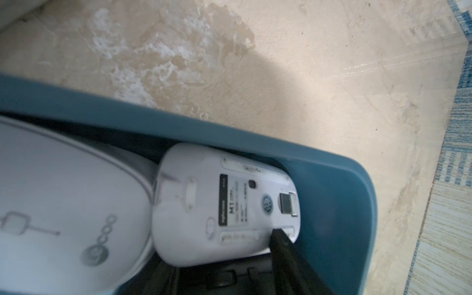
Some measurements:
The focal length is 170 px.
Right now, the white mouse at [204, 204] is 4cm from the gripper tips.
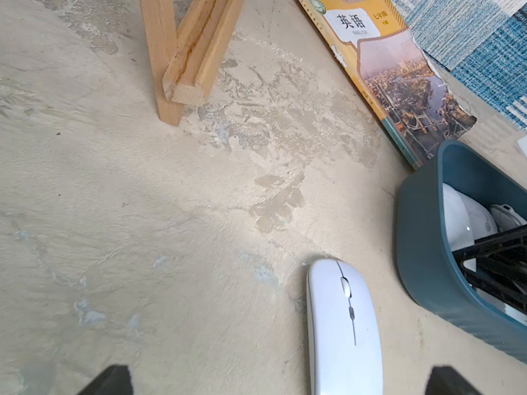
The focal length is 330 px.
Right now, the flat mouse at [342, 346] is 13cm from the gripper tips.
